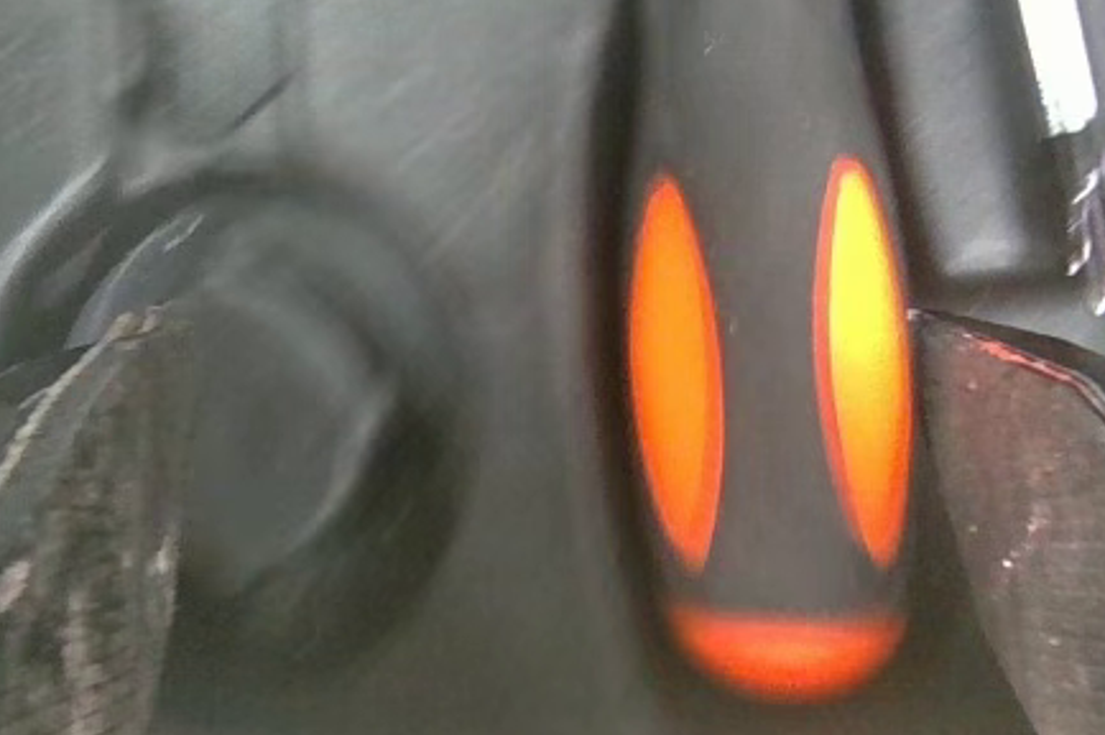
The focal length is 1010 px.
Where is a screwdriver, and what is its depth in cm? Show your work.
Pixel: (766, 297)
Edge pixels: (635, 166), (882, 156)
Size in pixels = sqrt((882 - 635)^2 + (166 - 156)^2) = 247 px
Real size: about 2.3 cm
Depth = focal length * real size / size in pixels = 1010 * 2.3 / 247 = 9.4 cm
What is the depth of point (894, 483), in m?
0.087
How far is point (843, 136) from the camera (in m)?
0.093
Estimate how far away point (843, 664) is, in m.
0.087
